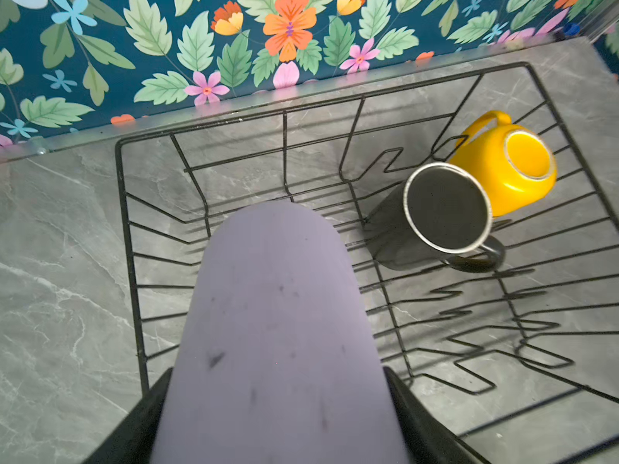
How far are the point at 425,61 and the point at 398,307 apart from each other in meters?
0.403

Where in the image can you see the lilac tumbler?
(275,321)

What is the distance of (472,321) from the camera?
0.350 m

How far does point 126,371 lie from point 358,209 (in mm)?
323

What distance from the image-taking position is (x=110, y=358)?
0.269 m

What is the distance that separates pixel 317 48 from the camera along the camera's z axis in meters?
0.383

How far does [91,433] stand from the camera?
24.9cm

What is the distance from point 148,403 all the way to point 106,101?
0.401 metres

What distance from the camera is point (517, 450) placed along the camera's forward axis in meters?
0.321

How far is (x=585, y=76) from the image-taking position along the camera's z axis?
19.86 inches

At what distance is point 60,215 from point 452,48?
2.159 feet

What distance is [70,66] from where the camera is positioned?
274mm

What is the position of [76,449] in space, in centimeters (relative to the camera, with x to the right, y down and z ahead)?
(-24.3, 21.3, 24.3)

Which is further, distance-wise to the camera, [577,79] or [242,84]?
[577,79]

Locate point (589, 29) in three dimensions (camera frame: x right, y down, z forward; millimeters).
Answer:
(517, -352, 550)

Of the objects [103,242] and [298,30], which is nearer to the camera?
[103,242]

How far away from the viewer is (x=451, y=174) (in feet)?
0.819

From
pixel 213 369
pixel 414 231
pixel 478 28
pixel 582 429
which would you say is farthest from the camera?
pixel 478 28
